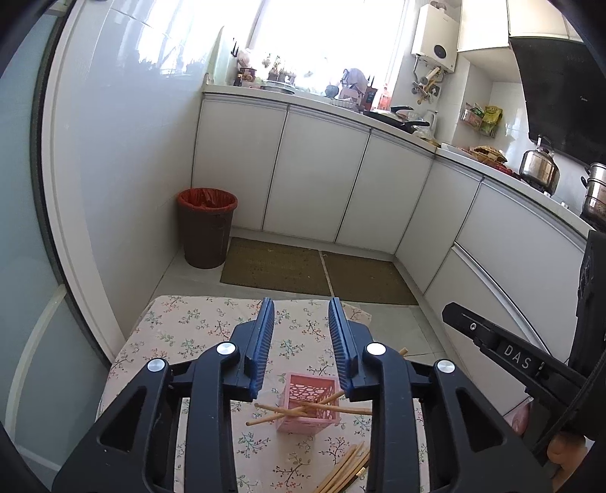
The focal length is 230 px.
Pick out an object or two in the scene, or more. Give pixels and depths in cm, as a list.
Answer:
- pink perforated holder (309, 408): 27.5 cm
- floral tablecloth (189, 334): 41.2 cm
- brown bin (206, 228): 86.9 cm

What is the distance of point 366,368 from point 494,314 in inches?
34.64

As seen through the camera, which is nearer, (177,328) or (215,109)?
(177,328)

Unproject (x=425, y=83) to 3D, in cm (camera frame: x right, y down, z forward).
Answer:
(89.0, -119.5, 121.1)

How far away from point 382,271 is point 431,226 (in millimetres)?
408

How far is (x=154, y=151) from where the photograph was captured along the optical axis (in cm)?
59.0

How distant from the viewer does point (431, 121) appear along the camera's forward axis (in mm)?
1303

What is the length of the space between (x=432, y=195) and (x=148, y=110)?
127.2 cm

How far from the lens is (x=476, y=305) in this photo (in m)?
0.710

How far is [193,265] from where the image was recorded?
974 mm

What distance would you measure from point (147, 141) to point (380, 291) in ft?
3.926

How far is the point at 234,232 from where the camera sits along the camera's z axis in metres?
1.222

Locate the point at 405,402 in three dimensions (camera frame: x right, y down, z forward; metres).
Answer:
(0.031, 0.046, 0.054)

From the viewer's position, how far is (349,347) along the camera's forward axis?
83mm

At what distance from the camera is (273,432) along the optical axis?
291 millimetres

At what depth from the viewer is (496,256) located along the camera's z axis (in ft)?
2.125

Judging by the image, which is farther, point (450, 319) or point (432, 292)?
point (432, 292)

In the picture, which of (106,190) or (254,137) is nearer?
(106,190)
